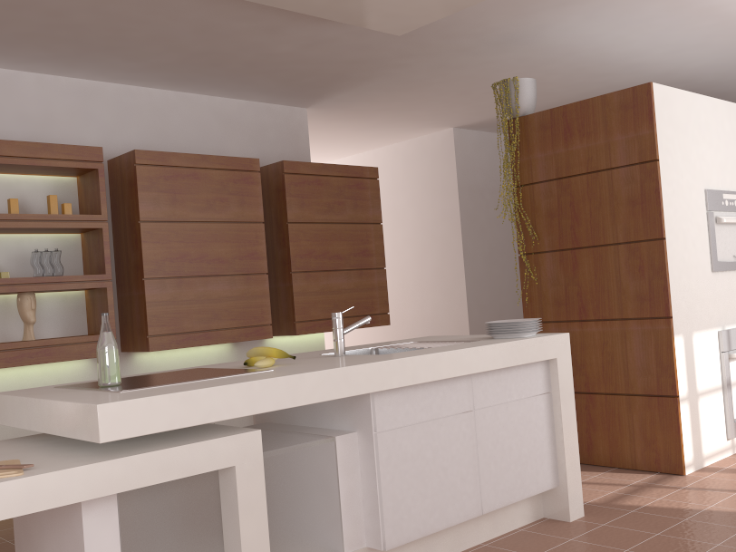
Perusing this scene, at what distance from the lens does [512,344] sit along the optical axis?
323 cm

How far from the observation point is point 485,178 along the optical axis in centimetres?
758

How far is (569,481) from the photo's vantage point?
343 cm

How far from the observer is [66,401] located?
2.19 m

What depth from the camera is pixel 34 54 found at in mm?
4420

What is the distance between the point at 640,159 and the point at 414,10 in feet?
4.57

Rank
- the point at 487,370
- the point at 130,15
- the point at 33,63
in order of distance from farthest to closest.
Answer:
1. the point at 33,63
2. the point at 130,15
3. the point at 487,370

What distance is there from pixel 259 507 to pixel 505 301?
5518 millimetres

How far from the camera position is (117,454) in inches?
85.4

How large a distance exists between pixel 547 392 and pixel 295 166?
2758 millimetres

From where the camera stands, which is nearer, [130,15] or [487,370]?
[487,370]

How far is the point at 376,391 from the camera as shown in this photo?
2708 mm

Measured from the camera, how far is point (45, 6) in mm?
3765

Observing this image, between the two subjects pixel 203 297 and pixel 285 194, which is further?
pixel 285 194

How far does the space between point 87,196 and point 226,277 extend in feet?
3.20

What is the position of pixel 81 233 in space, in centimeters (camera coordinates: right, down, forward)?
(-171, -25, 478)

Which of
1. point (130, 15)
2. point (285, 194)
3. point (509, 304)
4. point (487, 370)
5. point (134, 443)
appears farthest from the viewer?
point (509, 304)

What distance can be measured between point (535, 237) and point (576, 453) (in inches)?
60.5

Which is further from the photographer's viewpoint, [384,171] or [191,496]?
[384,171]

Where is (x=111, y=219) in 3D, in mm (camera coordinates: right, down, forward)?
(-1598, -350, 4993)

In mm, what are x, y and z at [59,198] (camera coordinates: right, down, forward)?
(-1818, -459, 4710)

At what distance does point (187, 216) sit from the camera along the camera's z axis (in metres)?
4.94

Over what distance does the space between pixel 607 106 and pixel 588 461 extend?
6.34 ft
